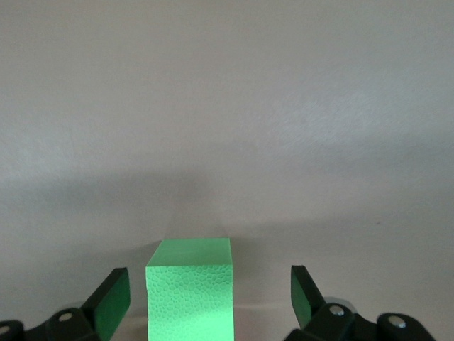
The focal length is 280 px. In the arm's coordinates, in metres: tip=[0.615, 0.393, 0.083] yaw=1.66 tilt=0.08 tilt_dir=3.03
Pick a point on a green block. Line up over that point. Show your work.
Green block: pixel (189, 271)
Going straight down, the gripper lands at: (212, 249)
Offset right in the image ~ -0.015 m
Offset up in the image ~ -0.008 m
Image right, in the arm's axes = (cos(yaw), sin(yaw)) = (cos(1.66), sin(1.66)) = (-0.089, 0.996)
Image up, in the arm's axes = (-sin(yaw), cos(yaw)) = (-0.996, -0.089)
Move = offset right * image right + offset up * image up = -0.015 * (-0.089, 0.996) + (-0.008) * (-0.996, -0.089) = (0.009, -0.014) m
Goal = tip + move = (0.615, 0.393) + (0.009, -0.014) = (0.624, 0.379) m
Length of the move = sqrt(0.009**2 + (-0.014)**2) = 0.017 m
Lined up to begin with (within 0.02 m)? 0.017 < 0.02, so yes
